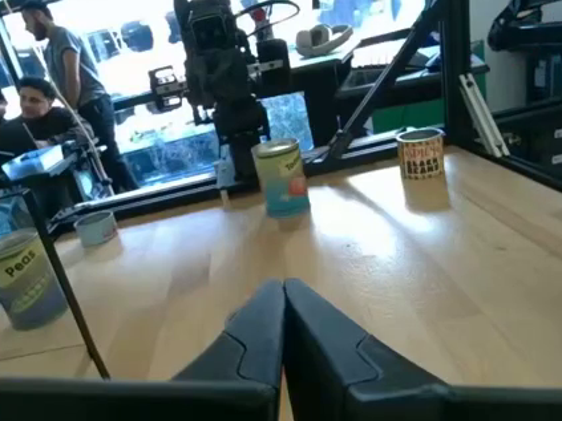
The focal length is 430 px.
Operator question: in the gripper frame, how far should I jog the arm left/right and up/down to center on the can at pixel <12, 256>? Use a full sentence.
The in-plane displacement from the gripper axis to the can at pixel <12, 256> amounts to 25.3cm to the left and 13.6cm down.

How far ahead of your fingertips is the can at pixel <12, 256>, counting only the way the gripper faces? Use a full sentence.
Along the tool axis, the can at pixel <12, 256> sits beyond the tool tip by 32.0cm.

